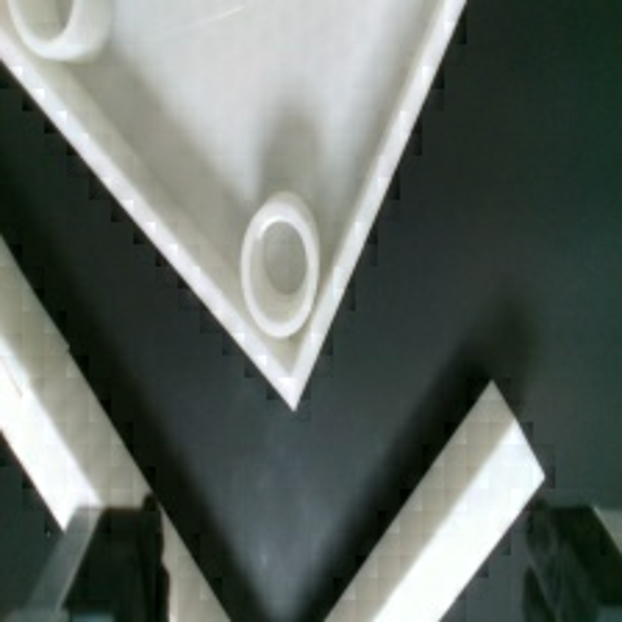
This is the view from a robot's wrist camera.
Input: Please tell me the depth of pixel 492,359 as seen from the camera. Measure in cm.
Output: 21.1 cm
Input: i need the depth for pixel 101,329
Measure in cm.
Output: 21.8 cm
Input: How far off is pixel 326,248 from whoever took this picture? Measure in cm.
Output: 20.7 cm
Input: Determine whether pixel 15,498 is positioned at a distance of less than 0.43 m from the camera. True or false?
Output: True
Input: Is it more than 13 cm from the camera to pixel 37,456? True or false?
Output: True
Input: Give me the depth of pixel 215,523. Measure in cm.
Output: 22.7 cm
